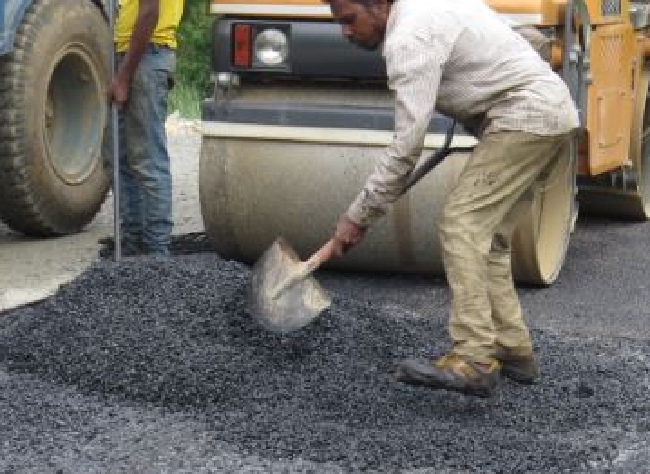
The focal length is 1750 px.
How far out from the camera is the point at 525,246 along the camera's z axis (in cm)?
731

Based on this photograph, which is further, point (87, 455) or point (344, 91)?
point (344, 91)

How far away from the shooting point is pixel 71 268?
802cm

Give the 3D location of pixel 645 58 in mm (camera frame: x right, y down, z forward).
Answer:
(1614, -898, 8823)

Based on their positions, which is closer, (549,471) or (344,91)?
(549,471)

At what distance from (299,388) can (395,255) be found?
1.55 meters

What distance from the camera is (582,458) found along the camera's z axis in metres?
5.31

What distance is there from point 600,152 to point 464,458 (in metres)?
2.76

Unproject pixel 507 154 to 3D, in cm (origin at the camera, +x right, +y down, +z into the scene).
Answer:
(62, -28, 594)

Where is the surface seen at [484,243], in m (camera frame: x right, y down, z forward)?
(0.54, 0.02, 5.93)

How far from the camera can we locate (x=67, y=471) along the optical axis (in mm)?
5099

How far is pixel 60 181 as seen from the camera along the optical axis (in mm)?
8597

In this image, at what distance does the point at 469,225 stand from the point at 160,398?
1196mm

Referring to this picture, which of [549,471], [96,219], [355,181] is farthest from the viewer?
[96,219]

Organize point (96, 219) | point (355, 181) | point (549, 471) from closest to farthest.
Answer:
point (549, 471) < point (355, 181) < point (96, 219)

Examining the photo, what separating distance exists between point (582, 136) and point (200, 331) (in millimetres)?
2149

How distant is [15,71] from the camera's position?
320 inches

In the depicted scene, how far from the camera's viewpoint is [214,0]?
24.1 ft

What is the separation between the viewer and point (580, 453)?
535 cm

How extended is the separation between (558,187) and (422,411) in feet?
6.99

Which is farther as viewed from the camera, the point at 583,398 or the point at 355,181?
the point at 355,181

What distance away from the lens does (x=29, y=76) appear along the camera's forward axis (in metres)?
8.20

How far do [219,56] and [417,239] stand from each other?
3.67ft
